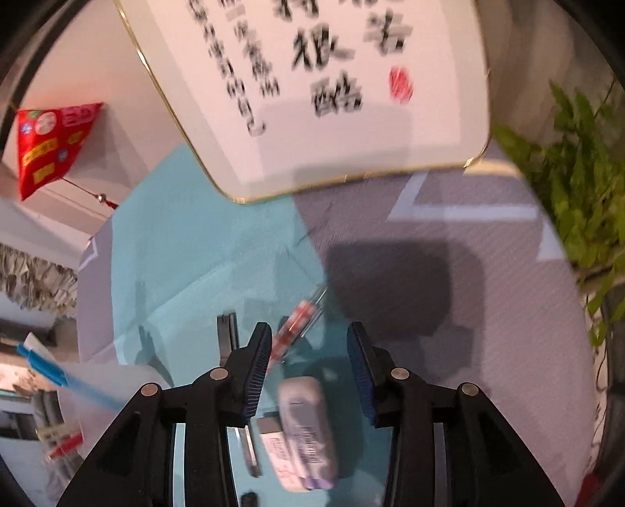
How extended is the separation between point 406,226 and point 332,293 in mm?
60

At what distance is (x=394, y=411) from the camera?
6.6cm

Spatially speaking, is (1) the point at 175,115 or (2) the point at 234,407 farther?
(1) the point at 175,115

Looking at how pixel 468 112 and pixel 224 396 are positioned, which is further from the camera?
pixel 468 112

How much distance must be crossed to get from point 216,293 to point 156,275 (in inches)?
3.26

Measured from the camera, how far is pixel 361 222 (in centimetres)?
14.3

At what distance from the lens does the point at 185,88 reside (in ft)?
0.330

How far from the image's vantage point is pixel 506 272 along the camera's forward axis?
107mm

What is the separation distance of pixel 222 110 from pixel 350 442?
21.2cm

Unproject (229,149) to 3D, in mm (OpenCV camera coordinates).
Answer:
(-53, -76, 137)

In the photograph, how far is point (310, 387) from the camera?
0.114 meters

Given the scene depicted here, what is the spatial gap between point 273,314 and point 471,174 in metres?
0.160

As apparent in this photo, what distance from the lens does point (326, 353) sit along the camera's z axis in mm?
132

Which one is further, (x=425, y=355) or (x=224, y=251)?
(x=224, y=251)

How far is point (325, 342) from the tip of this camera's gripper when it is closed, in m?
0.011

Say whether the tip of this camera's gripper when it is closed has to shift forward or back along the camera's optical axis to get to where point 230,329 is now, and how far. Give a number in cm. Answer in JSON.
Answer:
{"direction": "forward", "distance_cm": 2.3}

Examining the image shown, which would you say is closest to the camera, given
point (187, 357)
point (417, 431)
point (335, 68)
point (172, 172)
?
point (417, 431)

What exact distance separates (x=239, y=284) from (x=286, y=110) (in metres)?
0.116

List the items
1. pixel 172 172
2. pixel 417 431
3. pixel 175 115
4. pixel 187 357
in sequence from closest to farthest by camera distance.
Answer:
pixel 417 431
pixel 175 115
pixel 187 357
pixel 172 172

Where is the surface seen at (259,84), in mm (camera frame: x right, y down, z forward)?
(-28, -100, 102)

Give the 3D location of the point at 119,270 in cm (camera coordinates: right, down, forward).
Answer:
(-23.3, 0.5, 22.5)

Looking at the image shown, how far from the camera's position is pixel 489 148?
0.123 meters

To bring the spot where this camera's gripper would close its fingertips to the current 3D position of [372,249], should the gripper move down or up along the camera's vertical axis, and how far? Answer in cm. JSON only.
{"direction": "up", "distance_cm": 4.6}

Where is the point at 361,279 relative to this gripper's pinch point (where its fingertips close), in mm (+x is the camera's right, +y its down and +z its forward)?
(28, -29, 6)

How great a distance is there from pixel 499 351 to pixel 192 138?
0.754 feet

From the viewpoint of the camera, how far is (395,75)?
0.298ft

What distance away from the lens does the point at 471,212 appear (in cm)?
12.1
